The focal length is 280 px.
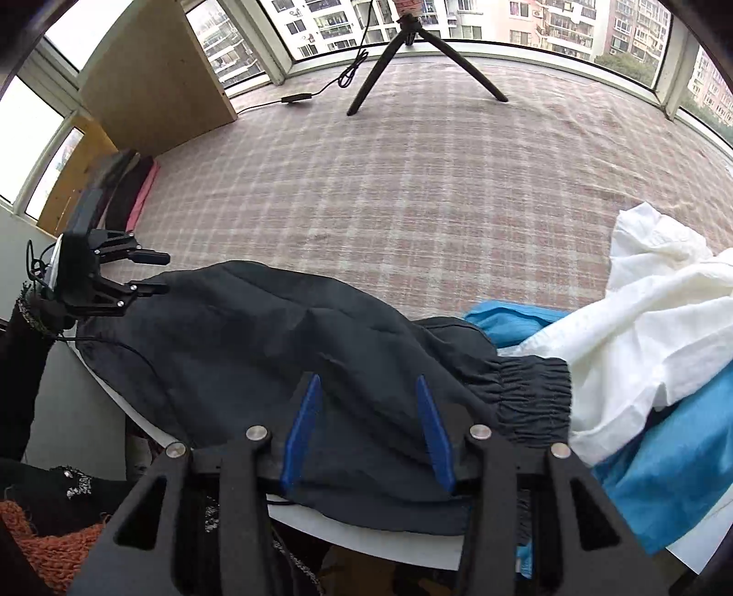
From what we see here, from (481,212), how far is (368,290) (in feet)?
0.49

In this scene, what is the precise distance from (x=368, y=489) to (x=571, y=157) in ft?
1.46

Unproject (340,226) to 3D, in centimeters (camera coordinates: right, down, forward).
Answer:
(-3.0, -9.1, 31.4)

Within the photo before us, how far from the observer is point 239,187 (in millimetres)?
388

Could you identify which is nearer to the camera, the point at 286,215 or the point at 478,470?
the point at 478,470

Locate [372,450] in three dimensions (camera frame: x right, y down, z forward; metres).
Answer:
(0.004, 0.114, 0.200)

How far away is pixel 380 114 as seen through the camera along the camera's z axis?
356mm

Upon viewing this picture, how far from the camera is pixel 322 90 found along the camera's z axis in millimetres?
417

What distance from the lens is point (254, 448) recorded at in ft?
0.22

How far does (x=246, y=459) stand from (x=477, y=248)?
0.27 m

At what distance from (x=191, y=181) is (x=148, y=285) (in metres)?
0.32

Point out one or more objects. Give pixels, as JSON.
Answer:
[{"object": "wooden board", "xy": [151, 78]}, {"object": "dark navy garment", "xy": [252, 330]}, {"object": "black tripod", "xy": [410, 24]}, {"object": "elastic waistband", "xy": [536, 390]}, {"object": "white garment", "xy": [642, 321]}]

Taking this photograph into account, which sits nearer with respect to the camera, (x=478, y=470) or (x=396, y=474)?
(x=478, y=470)

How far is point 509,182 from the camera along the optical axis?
0.903 ft

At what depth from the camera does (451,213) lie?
28.3 cm

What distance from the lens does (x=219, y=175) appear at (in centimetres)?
41.8

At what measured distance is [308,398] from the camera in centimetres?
9.2

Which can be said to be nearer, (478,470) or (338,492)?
(478,470)
